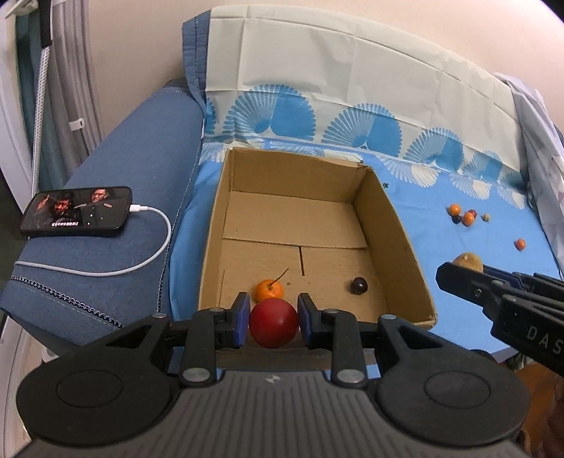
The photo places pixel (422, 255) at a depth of 517 mm.
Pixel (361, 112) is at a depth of 700 mm.
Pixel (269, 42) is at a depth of 565 mm.
